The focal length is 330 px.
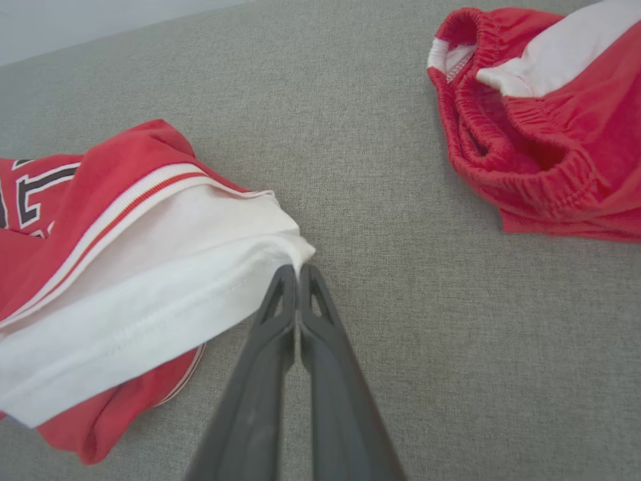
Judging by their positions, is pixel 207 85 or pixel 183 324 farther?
pixel 207 85

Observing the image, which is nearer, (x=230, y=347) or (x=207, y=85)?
(x=230, y=347)

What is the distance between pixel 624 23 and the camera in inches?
6.46

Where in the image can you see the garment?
(148, 266)

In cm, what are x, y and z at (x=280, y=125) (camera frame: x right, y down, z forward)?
(-2.7, -7.8, 22.1)

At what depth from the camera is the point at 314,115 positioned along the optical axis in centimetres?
21.9

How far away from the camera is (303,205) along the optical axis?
19.3 centimetres

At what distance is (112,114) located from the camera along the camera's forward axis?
26.9cm

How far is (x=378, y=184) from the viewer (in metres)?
0.189

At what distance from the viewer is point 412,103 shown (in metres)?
0.207

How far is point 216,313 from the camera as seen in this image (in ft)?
0.351

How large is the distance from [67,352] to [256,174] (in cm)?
13.8

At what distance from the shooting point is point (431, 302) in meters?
0.161

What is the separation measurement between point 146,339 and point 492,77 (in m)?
0.181

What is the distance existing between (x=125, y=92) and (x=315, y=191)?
0.217 metres

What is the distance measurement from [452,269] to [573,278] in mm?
53

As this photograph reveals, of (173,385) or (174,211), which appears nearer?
(174,211)

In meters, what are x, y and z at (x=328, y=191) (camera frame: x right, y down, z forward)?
(0.005, -0.029, 0.193)
